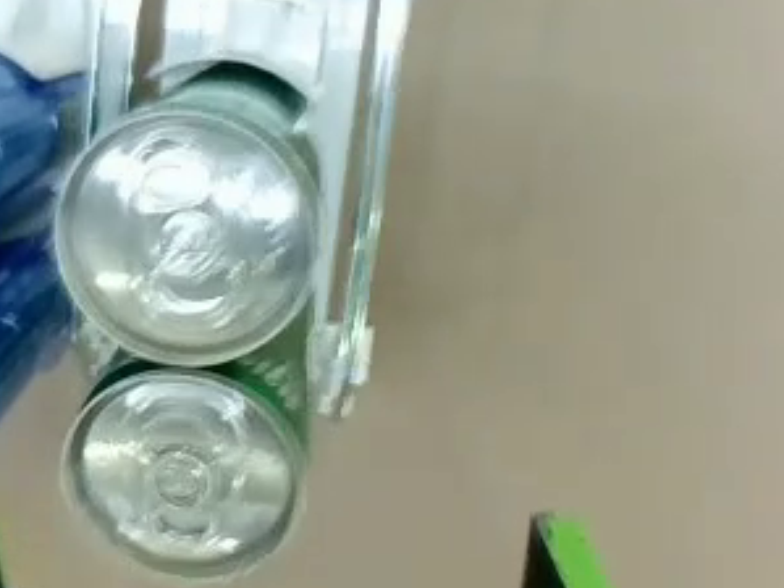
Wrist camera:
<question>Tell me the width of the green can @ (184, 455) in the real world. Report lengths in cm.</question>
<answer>About 4.9 centimetres across.</answer>
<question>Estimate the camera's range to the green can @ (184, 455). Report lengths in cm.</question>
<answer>Estimated at 18.8 centimetres.</answer>
